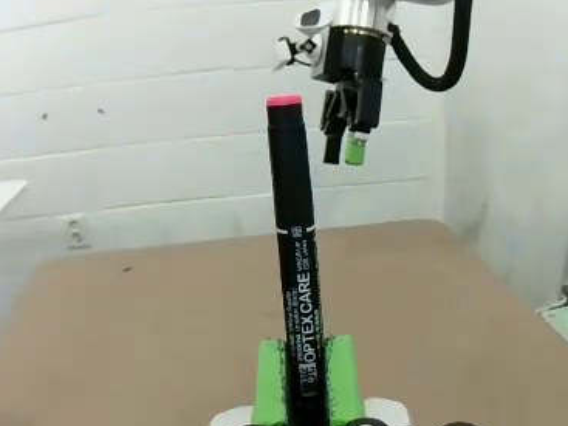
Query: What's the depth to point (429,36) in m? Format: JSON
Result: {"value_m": 1.6}
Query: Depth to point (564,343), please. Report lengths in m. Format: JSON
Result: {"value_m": 0.5}
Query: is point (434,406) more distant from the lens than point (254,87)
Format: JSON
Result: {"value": false}
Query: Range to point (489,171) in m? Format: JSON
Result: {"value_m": 1.8}
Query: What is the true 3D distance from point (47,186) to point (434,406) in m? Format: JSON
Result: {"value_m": 1.5}
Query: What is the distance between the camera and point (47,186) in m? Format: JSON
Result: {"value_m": 1.7}
